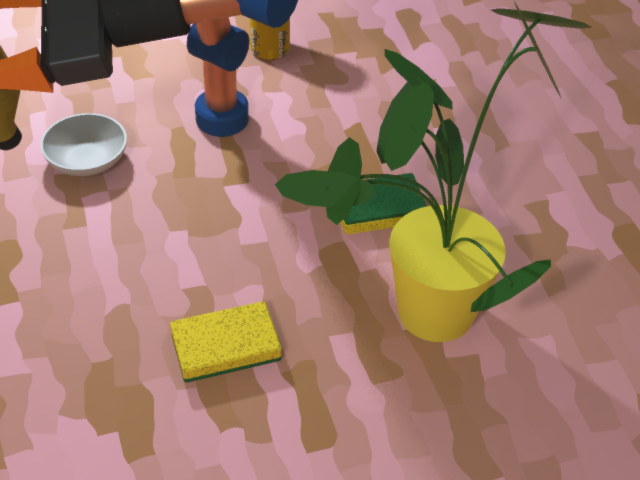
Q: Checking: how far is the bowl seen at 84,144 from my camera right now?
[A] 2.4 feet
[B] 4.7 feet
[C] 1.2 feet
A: B
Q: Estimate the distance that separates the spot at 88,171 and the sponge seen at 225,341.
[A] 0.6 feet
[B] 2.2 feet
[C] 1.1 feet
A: C
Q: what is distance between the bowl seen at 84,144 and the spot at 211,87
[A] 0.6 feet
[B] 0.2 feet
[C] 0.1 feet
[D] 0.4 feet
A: A
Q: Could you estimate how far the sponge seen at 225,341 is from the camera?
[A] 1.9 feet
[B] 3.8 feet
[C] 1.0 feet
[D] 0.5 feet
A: B
